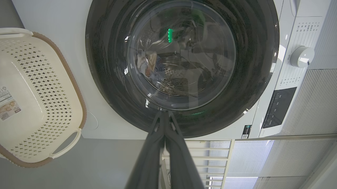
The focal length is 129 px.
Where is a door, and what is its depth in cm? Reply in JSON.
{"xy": [110, 86], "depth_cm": 36.6}
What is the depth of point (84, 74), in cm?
39.5
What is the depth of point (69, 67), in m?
0.39
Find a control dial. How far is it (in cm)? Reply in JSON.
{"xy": [301, 56], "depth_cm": 30.0}
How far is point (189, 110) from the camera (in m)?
0.41
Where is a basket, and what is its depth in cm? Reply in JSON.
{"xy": [39, 86], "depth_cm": 38.8}
